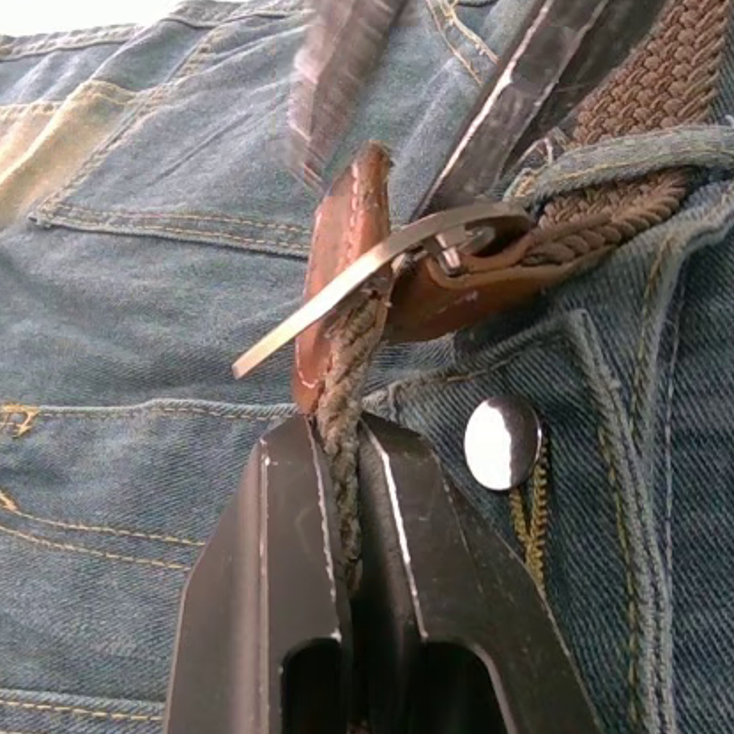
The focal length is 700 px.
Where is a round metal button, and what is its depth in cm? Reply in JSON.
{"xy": [506, 430], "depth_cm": 11.2}
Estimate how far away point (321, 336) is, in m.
0.092
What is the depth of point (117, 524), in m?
0.155
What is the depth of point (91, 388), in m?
0.192
